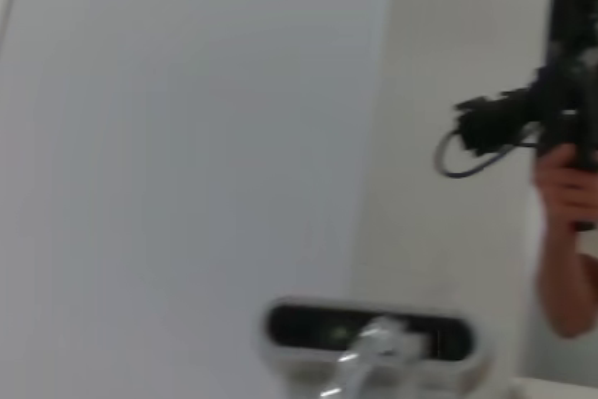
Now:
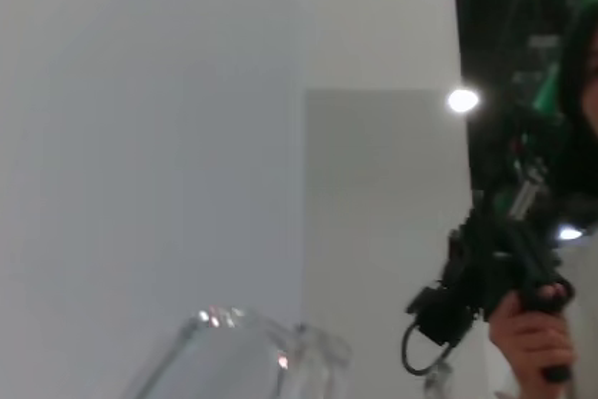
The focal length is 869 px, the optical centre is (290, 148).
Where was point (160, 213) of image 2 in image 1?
[249, 31]
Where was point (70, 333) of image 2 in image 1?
[158, 131]
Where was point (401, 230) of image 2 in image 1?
[469, 74]
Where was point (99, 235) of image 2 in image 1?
[190, 44]
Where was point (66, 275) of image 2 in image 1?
[157, 78]
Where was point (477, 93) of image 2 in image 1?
out of view
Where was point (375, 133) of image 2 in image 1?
out of view
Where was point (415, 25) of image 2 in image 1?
out of view
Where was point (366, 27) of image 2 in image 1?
out of view
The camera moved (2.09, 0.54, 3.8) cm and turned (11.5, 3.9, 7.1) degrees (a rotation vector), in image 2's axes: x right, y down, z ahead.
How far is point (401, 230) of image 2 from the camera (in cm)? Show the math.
In image 1: (469, 74)
Lens distortion: small
Without the rotation = (469, 74) rotated by (-11.5, -3.9, -7.1) degrees = (409, 231)
Disparity in x = 409 - 401 = 8 px, too small to triangulate
Depth ≈ 200.2 cm
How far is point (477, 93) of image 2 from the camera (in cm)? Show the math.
In image 1: out of view, so can't triangulate
Depth ≈ 565.8 cm
